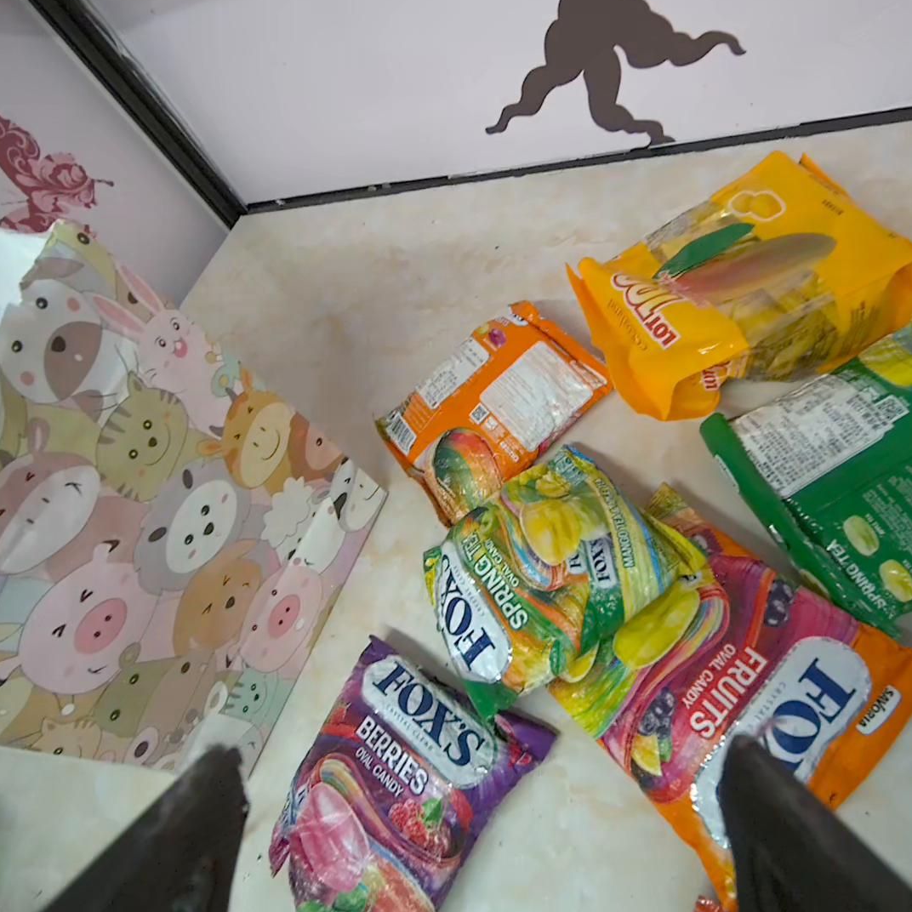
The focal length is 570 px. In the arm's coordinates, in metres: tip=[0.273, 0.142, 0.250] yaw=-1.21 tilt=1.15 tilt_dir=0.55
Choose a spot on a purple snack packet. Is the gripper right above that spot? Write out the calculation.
Purple snack packet: pixel (407, 773)
Where the gripper would land: (674, 854)
Offset right in the picture ≈ -0.127 m
Offset up in the picture ≈ 0.036 m
Picture right, in the arm's axes = (cos(yaw), sin(yaw)) = (cos(-1.21), sin(-1.21)) = (0.353, -0.936)
Picture up, in the arm's axes = (-sin(yaw), cos(yaw)) = (0.936, 0.353)
Move = offset right × picture right + offset up × picture up = -0.127 × (0.353, -0.936) + 0.036 × (0.936, 0.353) = (-0.011, 0.132) m
New position = tip + move = (0.273, 0.142) + (-0.011, 0.132) = (0.262, 0.274) m
Length of the move = √((-0.011)² + 0.132²) = 0.132 m
Lined up (within 0.02 m)? 0.132 ≥ 0.02, so no
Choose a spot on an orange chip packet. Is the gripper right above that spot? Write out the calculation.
Orange chip packet: pixel (521, 379)
Where the gripper would land: (674, 854)
Offset right in the picture ≈ -0.045 m
Offset up in the picture ≈ 0.265 m
Picture right, in the arm's axes = (cos(yaw), sin(yaw)) = (cos(-1.21), sin(-1.21)) = (0.353, -0.936)
Picture up, in the arm's axes = (-sin(yaw), cos(yaw)) = (0.936, 0.353)
Move = offset right × picture right + offset up × picture up = -0.045 × (0.353, -0.936) + 0.265 × (0.936, 0.353) = (0.232, 0.136) m
New position = tip + move = (0.273, 0.142) + (0.232, 0.136) = (0.505, 0.278) m
Length of the move = √(0.232² + 0.136²) = 0.269 m
Lined up (within 0.02 m)? 0.269 ≥ 0.02, so no
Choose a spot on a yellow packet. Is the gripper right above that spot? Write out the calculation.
Yellow packet: pixel (770, 281)
Where the gripper would land: (674, 854)
Offset right in the picture ≈ 0.116 m
Offset up in the picture ≈ 0.245 m
Picture right, in the arm's axes = (cos(yaw), sin(yaw)) = (cos(-1.21), sin(-1.21)) = (0.353, -0.936)
Picture up, in the arm's axes = (-sin(yaw), cos(yaw)) = (0.936, 0.353)
Move = offset right × picture right + offset up × picture up = 0.116 × (0.353, -0.936) + 0.245 × (0.936, 0.353) = (0.270, -0.022) m
New position = tip + move = (0.273, 0.142) + (0.270, -0.022) = (0.543, 0.120) m
Length of the move = √(0.270² + (-0.022)²) = 0.271 m
Lined up (within 0.02 m)? 0.271 ≥ 0.02, so no
